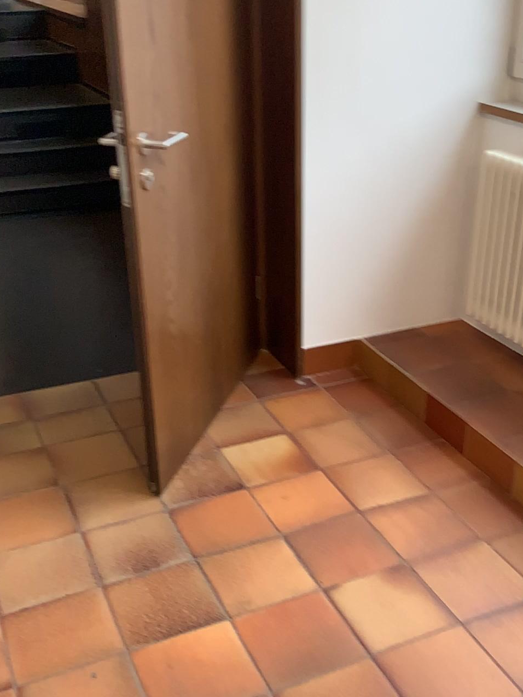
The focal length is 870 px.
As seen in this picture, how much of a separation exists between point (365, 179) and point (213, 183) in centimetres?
57

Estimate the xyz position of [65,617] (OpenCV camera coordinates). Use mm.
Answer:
(-472, 649, 2098)

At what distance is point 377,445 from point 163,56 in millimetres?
1348

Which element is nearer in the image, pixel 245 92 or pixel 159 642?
pixel 159 642

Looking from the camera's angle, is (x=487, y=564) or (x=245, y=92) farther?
(x=245, y=92)

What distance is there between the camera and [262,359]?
3315mm

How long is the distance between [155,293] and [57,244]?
253 cm

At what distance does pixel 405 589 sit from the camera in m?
2.18

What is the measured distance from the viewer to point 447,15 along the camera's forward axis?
2959 mm

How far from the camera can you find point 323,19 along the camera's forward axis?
281 cm

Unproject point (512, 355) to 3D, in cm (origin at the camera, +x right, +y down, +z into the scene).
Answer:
(90, 2, 308)

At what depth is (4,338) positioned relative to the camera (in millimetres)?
3580

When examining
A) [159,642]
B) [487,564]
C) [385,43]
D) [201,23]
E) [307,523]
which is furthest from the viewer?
[385,43]

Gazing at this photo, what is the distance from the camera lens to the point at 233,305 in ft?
10.3

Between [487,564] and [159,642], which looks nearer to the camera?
[159,642]

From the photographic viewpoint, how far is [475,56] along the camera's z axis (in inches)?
120

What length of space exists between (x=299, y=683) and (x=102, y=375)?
1717 mm

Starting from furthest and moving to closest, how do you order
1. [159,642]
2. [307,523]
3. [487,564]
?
1. [307,523]
2. [487,564]
3. [159,642]

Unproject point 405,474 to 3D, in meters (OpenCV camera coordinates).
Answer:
(0.45, 0.39, 2.67)

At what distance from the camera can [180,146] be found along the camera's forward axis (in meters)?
2.39

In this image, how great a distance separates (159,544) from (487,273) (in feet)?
5.04

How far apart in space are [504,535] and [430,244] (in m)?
1.29

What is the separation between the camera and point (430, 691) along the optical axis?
186cm
